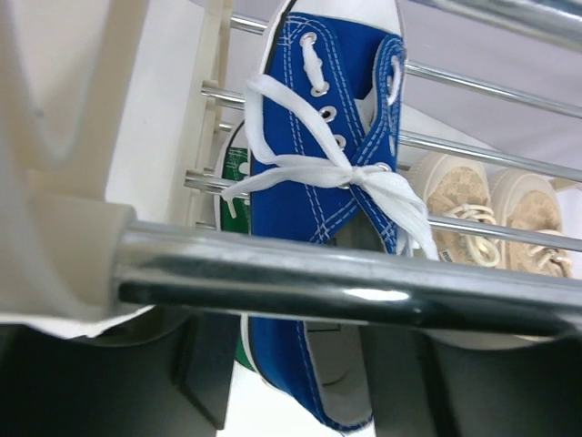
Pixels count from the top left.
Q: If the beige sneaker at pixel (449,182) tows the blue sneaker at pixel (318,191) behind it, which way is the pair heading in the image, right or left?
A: right
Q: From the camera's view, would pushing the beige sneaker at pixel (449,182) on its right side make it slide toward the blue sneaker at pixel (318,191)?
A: yes
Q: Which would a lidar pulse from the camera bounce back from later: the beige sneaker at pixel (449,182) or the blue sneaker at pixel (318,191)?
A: the beige sneaker
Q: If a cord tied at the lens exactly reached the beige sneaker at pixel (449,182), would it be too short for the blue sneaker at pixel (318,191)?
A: no
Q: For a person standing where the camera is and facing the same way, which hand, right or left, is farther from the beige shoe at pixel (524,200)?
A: left
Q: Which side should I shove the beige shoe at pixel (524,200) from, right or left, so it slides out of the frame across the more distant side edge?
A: right
